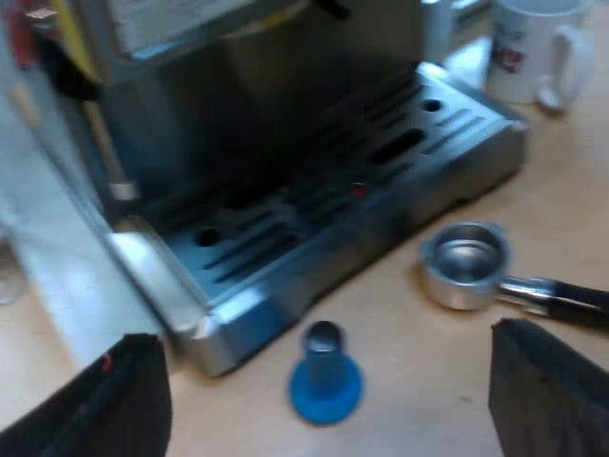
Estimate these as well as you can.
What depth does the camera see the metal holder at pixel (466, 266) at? 42.7 centimeters
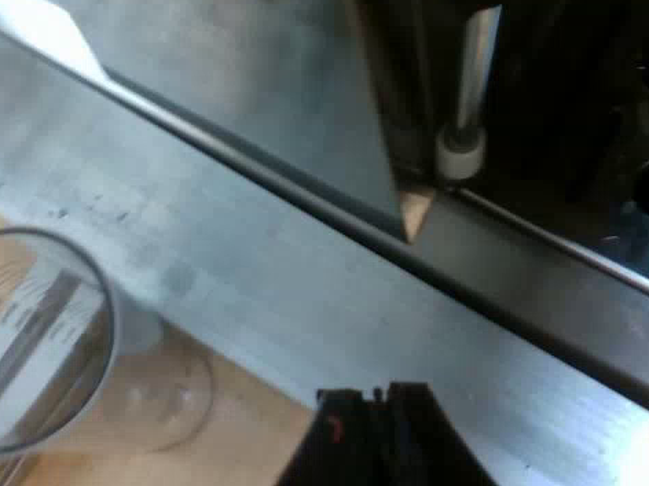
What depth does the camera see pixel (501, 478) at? 23.4 centimeters
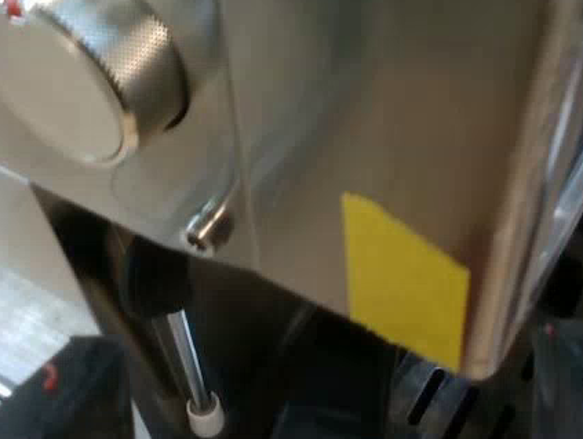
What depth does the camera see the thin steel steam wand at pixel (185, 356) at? 27.5 centimeters
